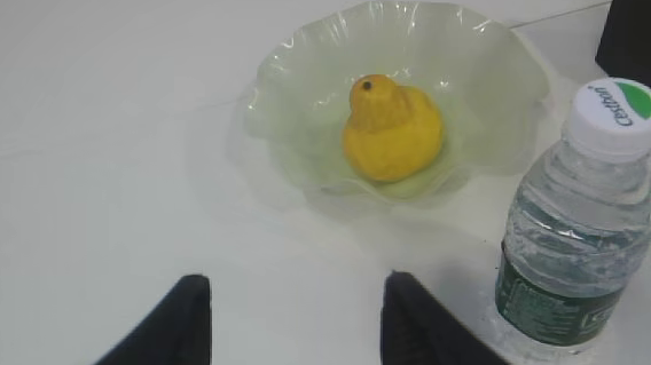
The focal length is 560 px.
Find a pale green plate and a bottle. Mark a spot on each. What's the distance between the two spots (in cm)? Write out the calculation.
Pale green plate: at (440, 47), depth ≈ 48.1 cm
Bottle: at (578, 227), depth ≈ 24.6 cm
Difference across the image ≈ 12.8 cm
Depth difference = 48.1 − 24.6 = 23.5 cm
Distance = √(difference across the image² + depth difference²) = √(12.8² + 23.5²) = 26.8 cm
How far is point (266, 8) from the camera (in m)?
0.618
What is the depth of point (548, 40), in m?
0.511
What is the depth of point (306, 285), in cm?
38.9
